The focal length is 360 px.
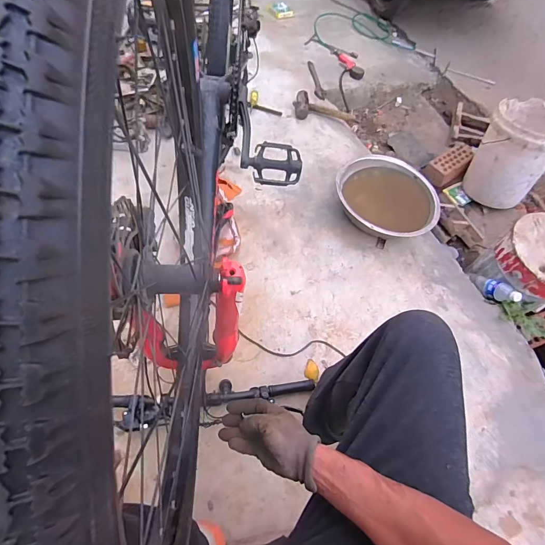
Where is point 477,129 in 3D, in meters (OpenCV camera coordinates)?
(1.046, -0.721, 1.859)

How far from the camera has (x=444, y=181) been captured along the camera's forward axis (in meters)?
1.679

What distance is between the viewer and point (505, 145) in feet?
4.738

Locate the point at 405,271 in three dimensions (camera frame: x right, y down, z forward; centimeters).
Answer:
(45.0, 0.0, 120.5)

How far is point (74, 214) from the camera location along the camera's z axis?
0.268 ft

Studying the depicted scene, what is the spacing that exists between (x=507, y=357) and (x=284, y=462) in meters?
0.918

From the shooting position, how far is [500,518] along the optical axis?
0.820 meters

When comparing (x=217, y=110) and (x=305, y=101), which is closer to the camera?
(x=217, y=110)

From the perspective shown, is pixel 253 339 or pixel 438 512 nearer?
pixel 438 512

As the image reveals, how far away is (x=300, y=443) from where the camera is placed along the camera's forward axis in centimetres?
47.0

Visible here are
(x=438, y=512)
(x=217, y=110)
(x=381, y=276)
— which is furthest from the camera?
(x=381, y=276)

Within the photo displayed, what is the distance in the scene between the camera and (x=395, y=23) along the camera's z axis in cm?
232.8

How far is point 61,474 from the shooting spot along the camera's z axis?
7.9cm

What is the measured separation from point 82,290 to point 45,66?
0.157ft

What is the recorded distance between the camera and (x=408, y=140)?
1.879 m

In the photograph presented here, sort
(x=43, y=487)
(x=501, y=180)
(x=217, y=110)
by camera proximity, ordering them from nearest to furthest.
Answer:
(x=43, y=487)
(x=217, y=110)
(x=501, y=180)

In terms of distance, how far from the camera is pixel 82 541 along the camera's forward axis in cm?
8.5

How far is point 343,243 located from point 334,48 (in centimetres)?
133.0

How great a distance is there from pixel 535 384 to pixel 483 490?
0.360 meters

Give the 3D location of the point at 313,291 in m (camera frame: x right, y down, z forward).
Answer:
(0.131, 0.063, 1.135)

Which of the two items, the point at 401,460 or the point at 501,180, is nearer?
the point at 401,460

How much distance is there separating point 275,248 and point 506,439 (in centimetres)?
85.7

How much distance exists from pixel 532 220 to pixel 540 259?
0.159 m
